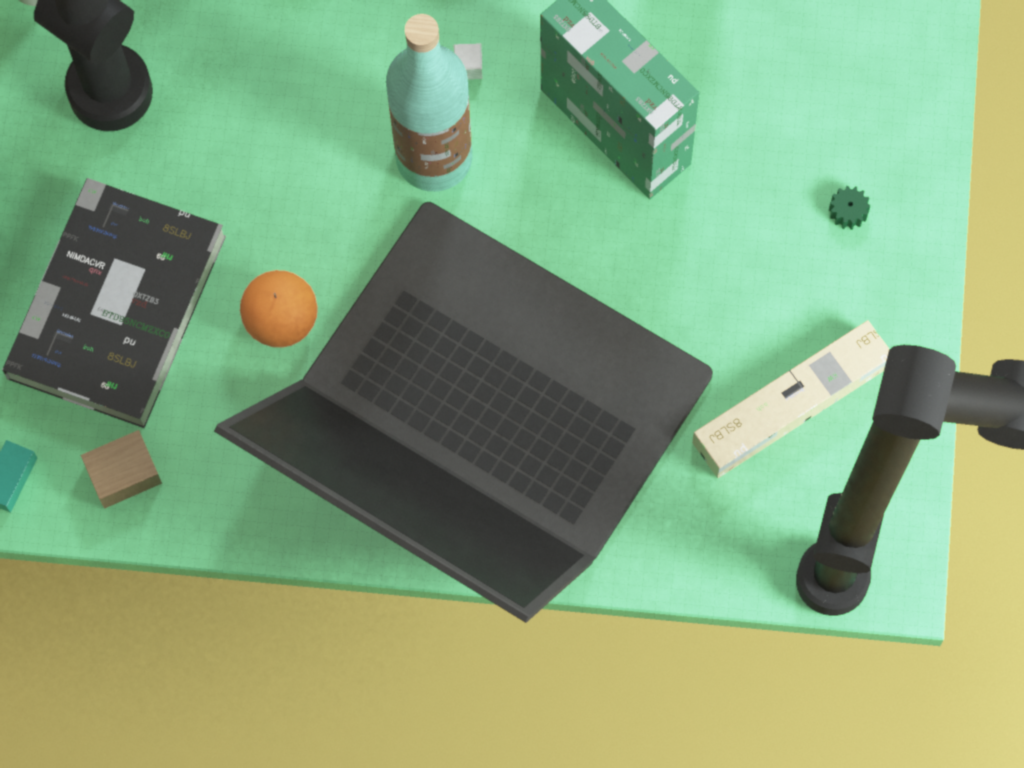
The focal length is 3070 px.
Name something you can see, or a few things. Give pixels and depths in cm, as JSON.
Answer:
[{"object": "box", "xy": [791, 399], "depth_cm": 290.6}, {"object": "bottle", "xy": [429, 110], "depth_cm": 282.9}]

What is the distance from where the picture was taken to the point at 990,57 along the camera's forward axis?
3995 mm

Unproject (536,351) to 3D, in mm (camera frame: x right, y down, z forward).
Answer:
(24, -31, 2950)

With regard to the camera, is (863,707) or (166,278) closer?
(166,278)

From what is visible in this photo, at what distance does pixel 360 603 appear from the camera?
3.78m

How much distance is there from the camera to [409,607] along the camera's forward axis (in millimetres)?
3782

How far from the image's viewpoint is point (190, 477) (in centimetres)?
292.8

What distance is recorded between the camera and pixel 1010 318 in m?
3.89

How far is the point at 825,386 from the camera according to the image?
2910 millimetres

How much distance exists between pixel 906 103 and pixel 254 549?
0.78 metres

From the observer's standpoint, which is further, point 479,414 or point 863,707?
point 863,707

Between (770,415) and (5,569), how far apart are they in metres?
1.27

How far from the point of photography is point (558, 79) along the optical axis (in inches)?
116.97

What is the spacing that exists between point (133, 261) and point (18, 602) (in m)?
0.95

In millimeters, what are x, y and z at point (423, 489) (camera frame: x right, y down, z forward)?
(-82, 98, 2840)

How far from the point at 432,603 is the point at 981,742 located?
2.262 ft

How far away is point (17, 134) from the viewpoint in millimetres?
3038
